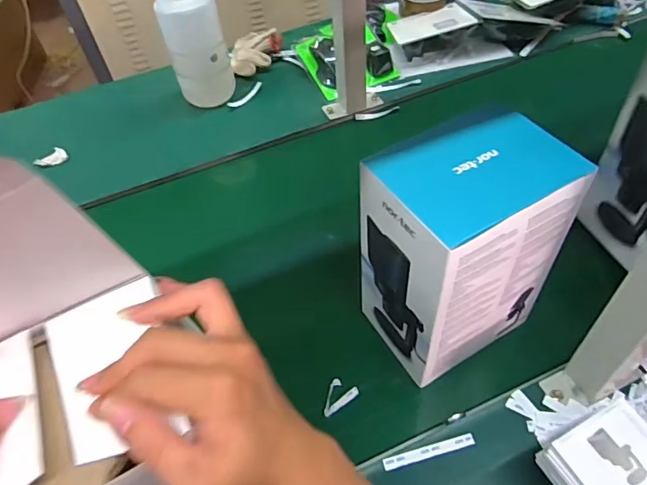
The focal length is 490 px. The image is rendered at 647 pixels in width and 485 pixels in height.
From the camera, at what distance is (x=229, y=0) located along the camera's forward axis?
1.82 meters

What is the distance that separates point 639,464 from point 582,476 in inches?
1.88

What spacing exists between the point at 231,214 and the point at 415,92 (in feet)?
1.27

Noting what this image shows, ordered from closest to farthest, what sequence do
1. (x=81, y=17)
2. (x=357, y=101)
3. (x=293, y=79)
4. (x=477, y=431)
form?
(x=477, y=431)
(x=357, y=101)
(x=293, y=79)
(x=81, y=17)

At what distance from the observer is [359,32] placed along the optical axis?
727 mm

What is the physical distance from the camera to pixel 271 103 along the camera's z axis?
2.870ft

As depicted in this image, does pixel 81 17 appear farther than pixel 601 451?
Yes

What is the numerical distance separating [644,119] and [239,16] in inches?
66.21

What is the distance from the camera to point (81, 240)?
276 millimetres

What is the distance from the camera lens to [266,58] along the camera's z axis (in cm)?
94.7

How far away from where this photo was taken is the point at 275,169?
79.6 cm

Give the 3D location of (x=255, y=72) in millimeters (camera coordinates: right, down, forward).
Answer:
(-130, -322, 928)

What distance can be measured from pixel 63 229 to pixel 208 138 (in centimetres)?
59.0

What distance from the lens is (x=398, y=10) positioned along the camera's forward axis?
1.05m

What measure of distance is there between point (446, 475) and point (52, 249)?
1.267 feet

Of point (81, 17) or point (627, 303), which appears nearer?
point (627, 303)

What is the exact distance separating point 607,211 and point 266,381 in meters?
0.49

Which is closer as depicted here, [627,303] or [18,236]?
[18,236]

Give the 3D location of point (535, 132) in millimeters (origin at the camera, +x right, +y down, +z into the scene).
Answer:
(180, -93, 415)

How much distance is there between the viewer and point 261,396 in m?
0.28

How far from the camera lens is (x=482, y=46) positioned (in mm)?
940

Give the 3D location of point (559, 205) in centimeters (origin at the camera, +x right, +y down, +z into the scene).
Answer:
(18.3, -2.9, 37.9)

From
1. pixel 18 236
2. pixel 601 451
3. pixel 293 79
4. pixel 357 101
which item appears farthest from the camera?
pixel 293 79
